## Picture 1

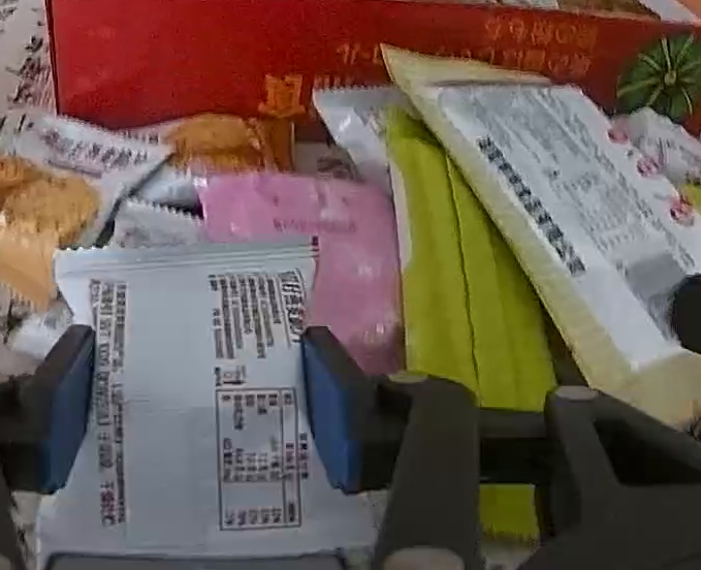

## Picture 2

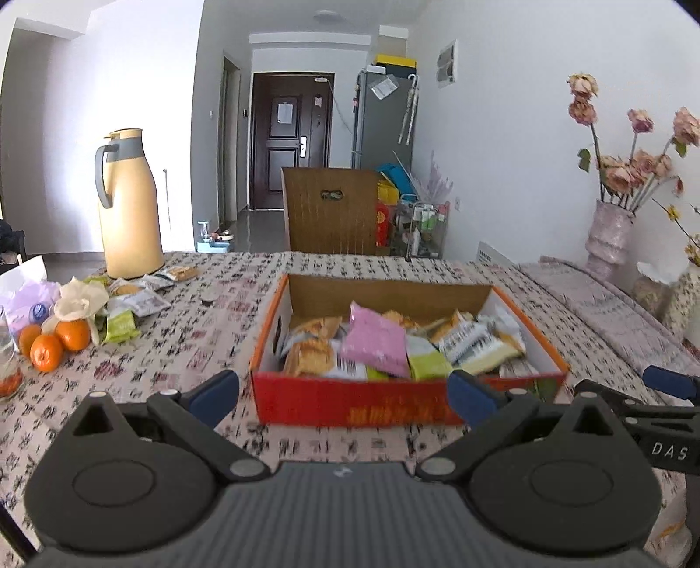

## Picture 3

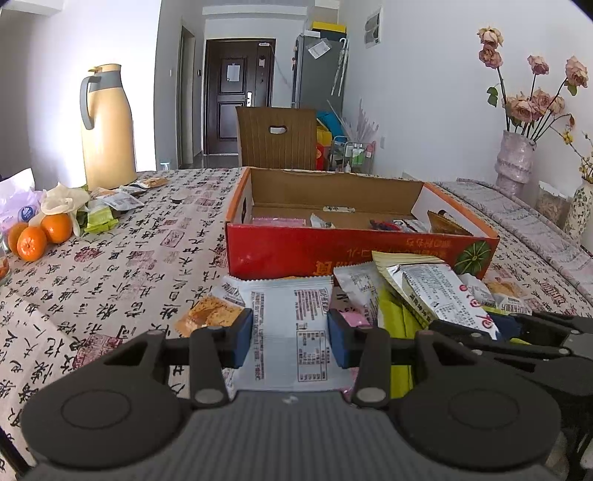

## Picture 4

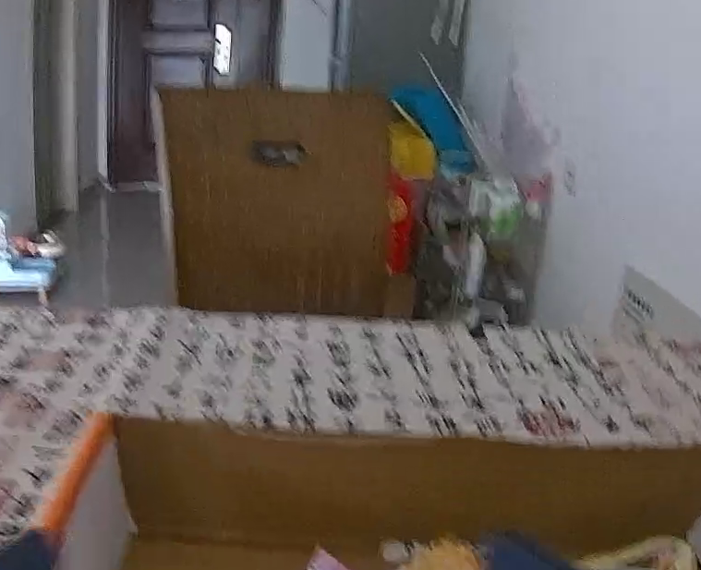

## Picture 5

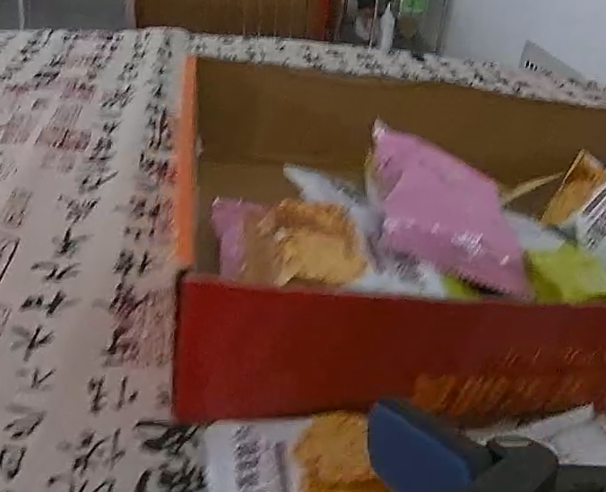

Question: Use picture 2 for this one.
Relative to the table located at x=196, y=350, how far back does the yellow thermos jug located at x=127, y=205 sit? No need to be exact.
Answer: Something like 131 mm.

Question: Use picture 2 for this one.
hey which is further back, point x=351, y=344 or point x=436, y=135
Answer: Point x=436, y=135.

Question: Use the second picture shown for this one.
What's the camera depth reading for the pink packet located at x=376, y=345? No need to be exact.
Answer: Roughly 335 mm.

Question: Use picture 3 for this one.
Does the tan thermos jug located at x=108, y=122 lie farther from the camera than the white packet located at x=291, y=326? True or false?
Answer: true

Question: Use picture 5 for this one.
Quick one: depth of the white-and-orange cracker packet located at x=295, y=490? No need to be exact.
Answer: The camera is 207 mm from the white-and-orange cracker packet located at x=295, y=490.

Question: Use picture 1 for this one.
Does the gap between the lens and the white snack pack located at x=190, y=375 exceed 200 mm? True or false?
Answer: false

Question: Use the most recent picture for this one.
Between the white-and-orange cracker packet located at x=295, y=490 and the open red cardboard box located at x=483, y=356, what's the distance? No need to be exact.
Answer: Close to 83 mm.

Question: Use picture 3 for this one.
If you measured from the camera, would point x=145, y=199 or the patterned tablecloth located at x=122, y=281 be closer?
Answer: The patterned tablecloth located at x=122, y=281, it seems.

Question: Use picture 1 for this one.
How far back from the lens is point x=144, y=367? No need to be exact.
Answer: That's 138 mm.

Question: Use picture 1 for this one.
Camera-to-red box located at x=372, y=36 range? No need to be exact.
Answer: About 303 mm from the camera.

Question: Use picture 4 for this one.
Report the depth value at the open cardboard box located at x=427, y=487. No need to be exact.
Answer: It's about 309 mm away.

